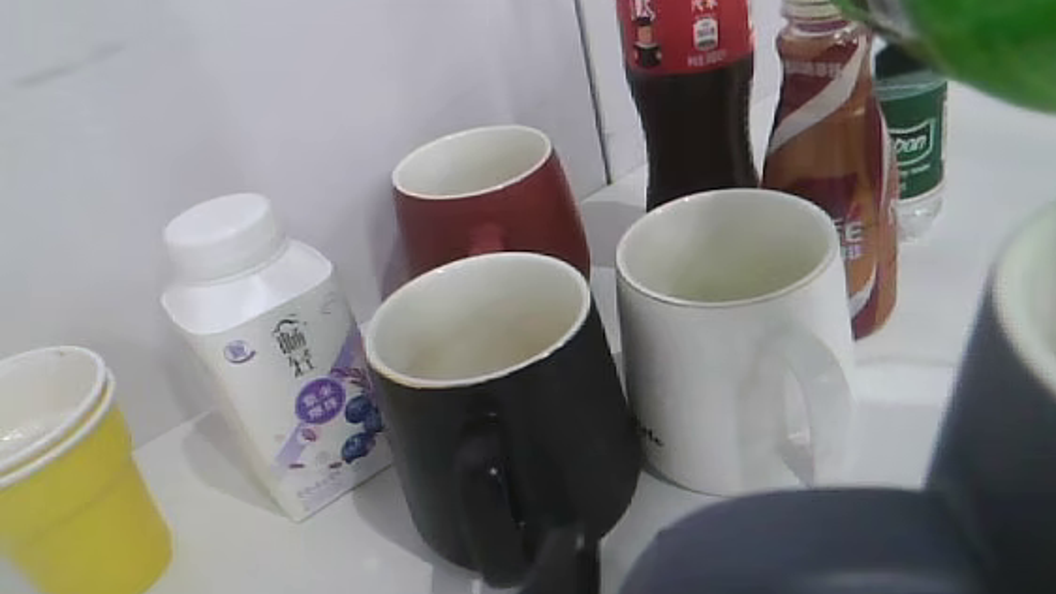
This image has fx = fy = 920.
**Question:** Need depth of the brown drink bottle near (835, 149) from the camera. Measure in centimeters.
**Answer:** 38.4 centimeters

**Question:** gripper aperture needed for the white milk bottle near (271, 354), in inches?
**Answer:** 2.3 inches

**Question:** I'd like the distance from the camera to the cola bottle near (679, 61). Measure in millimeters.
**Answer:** 422 millimeters

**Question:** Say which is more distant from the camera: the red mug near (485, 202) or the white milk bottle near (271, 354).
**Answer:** the red mug

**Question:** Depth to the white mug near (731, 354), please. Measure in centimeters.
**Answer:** 31.8 centimeters

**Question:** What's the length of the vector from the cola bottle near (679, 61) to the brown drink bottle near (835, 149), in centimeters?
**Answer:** 8.7 centimeters

